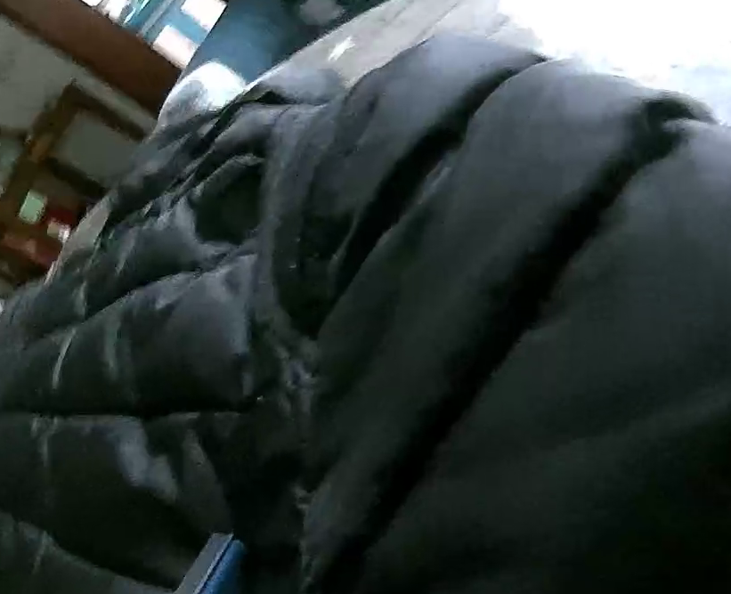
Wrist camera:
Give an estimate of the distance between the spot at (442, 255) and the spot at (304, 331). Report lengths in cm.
Approx. 4.7 centimetres

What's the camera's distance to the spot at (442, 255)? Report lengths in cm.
Approx. 9.1 centimetres

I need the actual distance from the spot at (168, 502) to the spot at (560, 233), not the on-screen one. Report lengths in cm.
Approx. 12.4 centimetres

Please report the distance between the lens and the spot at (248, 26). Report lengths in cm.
Approx. 140.7 centimetres

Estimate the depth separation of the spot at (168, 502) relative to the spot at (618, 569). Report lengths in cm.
Approx. 8.5 centimetres

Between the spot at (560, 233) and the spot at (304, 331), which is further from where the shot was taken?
The spot at (304, 331)

